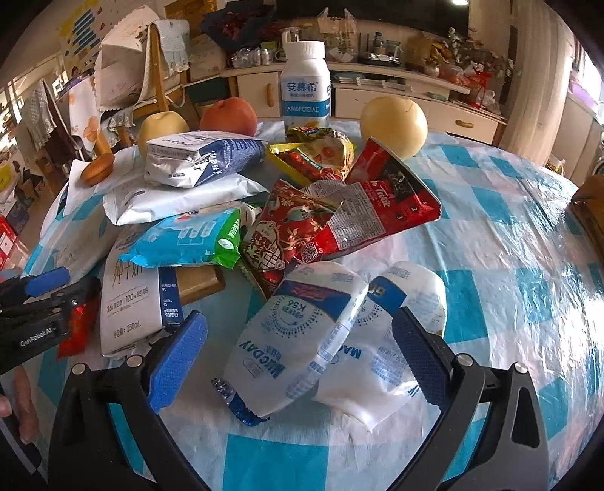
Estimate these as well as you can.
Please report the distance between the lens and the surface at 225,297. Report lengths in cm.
15.1 centimetres.
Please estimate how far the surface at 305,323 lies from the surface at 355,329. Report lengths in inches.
1.0 inches.
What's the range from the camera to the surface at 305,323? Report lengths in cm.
10.3 centimetres.
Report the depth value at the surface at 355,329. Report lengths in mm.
108 millimetres.
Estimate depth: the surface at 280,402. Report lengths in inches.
3.3 inches.
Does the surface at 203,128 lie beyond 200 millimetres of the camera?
Yep.
